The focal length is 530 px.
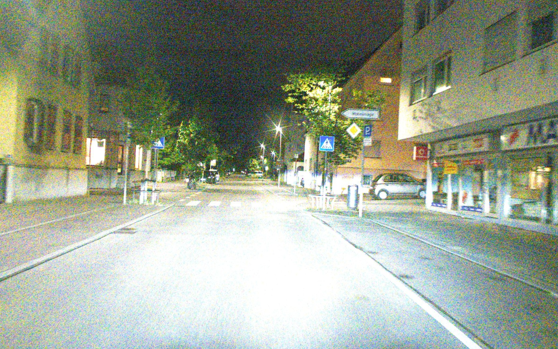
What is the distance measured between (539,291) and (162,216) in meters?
13.0

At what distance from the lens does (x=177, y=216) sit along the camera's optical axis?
17.9 metres

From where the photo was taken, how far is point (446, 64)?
63.1 feet

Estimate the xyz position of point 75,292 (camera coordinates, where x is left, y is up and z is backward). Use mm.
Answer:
(2536, -1400, -6616)

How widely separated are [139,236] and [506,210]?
1180 centimetres

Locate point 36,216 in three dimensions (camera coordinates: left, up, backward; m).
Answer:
(6.85, -1.13, -15.00)

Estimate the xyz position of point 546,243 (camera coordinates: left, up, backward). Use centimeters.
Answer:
(-619, -153, -1210)

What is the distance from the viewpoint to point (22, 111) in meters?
18.6

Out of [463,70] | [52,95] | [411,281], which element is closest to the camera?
[411,281]

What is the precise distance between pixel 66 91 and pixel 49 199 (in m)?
4.79

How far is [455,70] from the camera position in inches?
715

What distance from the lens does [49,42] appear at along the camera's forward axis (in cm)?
2091

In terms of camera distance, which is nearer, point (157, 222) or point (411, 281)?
point (411, 281)

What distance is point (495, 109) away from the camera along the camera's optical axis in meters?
15.2

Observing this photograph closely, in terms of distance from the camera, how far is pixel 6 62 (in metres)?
18.3

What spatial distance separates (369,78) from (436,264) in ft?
103

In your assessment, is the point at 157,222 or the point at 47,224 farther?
the point at 157,222

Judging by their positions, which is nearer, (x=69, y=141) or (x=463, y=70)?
(x=463, y=70)

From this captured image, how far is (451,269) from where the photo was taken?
28.9 feet

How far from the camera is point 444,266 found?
9123mm

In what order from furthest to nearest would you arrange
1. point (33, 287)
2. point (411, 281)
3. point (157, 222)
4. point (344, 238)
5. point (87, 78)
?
point (87, 78) > point (157, 222) > point (344, 238) > point (411, 281) > point (33, 287)

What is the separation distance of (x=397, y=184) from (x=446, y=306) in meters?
25.0

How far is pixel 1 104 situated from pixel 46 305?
14502mm
